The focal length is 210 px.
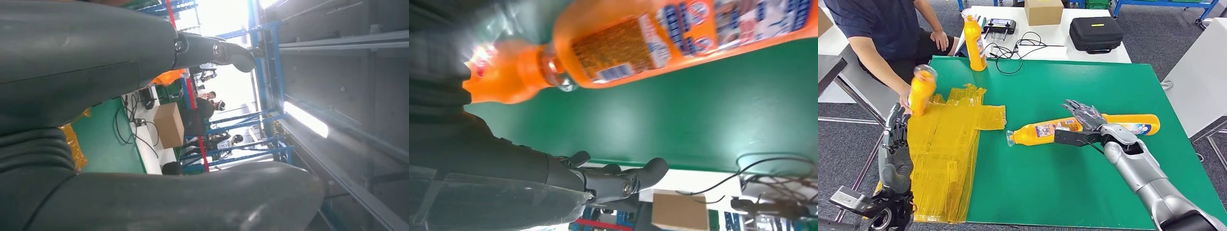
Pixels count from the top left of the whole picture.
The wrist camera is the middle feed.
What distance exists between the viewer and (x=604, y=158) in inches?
25.13

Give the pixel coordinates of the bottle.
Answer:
(679,43)

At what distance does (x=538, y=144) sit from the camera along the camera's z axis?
62.0 centimetres
